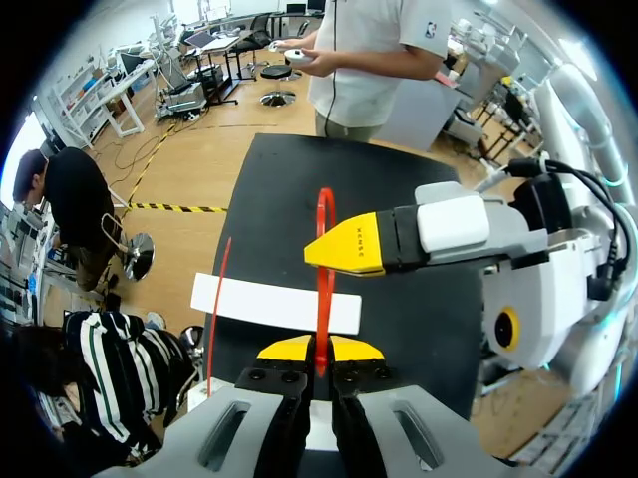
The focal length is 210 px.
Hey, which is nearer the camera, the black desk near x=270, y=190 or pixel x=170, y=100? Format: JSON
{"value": "black desk near x=270, y=190"}
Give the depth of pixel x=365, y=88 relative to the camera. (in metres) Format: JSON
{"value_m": 0.467}
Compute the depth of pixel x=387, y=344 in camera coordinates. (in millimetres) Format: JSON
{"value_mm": 406}
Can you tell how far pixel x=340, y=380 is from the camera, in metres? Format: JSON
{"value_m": 0.062}
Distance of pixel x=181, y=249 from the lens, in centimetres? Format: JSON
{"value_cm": 118.5}
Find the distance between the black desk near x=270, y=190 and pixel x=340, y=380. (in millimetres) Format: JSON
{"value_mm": 498}
